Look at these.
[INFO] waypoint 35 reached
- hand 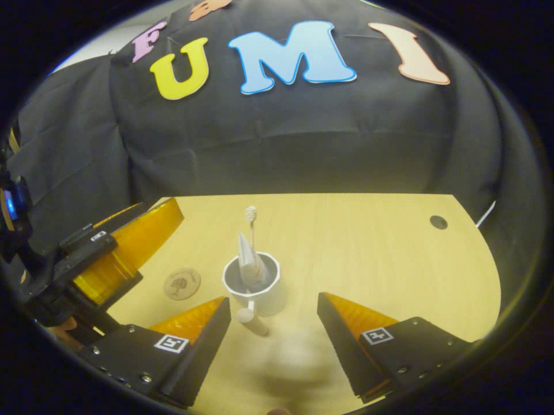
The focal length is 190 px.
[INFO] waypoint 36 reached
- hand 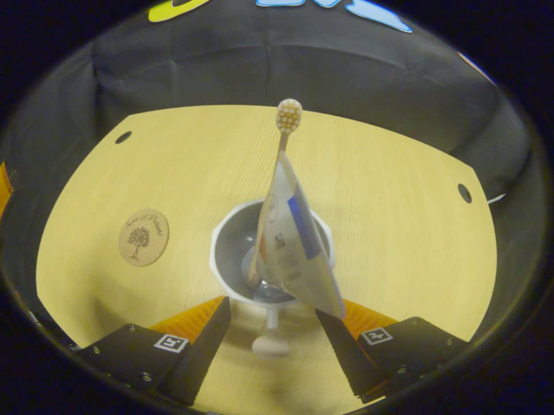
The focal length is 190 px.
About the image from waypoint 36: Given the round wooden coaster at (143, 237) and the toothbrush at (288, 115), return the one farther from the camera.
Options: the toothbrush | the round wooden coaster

the round wooden coaster

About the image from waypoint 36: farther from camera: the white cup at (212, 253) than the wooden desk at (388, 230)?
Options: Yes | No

No

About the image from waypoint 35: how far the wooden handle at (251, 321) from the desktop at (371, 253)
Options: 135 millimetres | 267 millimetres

267 millimetres

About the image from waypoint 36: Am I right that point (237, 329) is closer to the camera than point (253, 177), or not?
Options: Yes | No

Yes

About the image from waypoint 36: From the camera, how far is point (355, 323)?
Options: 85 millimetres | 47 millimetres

85 millimetres

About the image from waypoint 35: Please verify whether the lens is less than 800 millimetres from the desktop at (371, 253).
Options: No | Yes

Yes

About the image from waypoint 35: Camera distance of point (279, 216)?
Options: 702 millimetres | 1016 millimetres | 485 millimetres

485 millimetres

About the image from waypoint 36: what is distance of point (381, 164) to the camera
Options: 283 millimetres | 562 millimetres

283 millimetres

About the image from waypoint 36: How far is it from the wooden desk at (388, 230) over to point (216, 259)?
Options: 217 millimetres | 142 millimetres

217 millimetres

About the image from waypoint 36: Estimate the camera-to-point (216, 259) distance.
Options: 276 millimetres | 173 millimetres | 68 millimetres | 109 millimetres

109 millimetres

